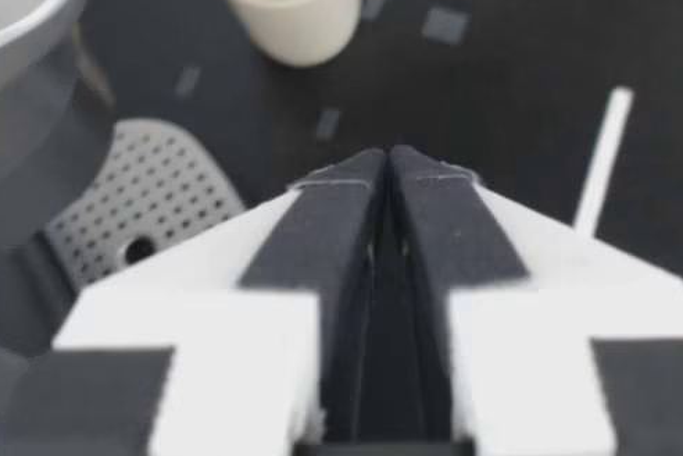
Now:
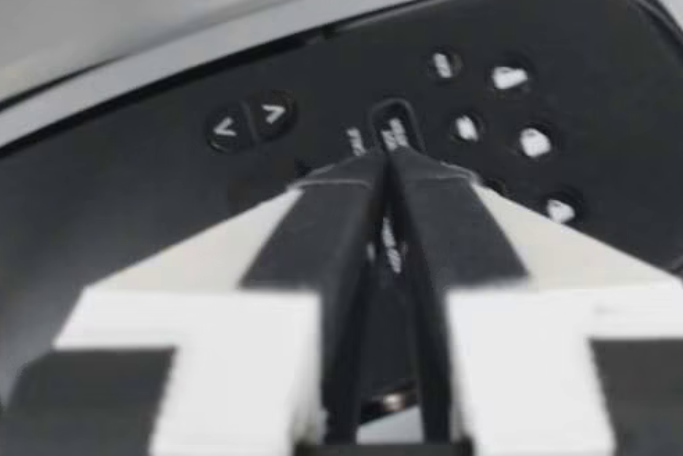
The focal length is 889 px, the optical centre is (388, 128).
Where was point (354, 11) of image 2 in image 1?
out of view
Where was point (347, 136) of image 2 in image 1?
out of view
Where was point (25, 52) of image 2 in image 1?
out of view
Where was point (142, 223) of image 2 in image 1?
out of view
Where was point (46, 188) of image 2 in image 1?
out of view
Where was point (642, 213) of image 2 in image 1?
out of view
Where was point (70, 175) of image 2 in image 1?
out of view
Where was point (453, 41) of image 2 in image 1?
out of view
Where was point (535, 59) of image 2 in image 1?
out of view
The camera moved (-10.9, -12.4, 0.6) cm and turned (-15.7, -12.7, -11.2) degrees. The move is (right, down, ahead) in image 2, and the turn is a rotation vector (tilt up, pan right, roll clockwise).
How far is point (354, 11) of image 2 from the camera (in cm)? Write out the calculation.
In image 1: out of view, so can't triangulate
Depth ≈ 20.5 cm
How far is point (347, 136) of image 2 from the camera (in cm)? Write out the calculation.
In image 1: out of view, so can't triangulate
Depth ≈ 19.6 cm
